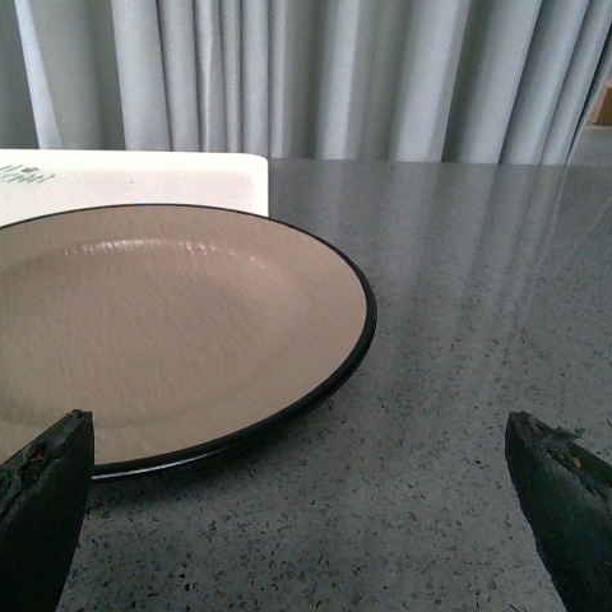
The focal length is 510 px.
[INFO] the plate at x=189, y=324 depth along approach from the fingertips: 0.147 meters.
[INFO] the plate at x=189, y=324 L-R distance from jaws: 0.039 meters left.
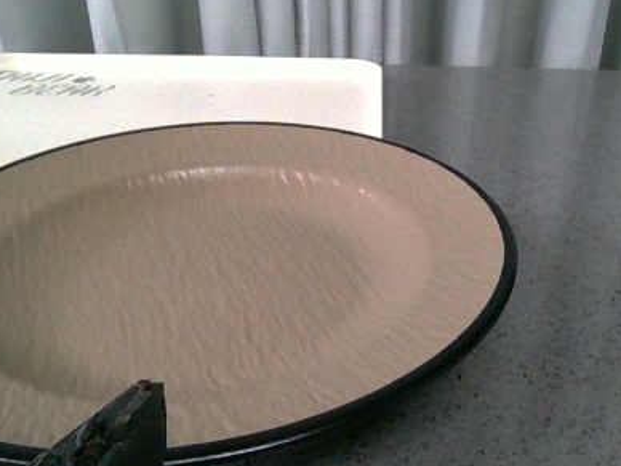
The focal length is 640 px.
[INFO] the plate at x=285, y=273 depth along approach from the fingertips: 0.147 meters.
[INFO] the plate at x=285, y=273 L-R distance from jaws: 0.039 meters left.
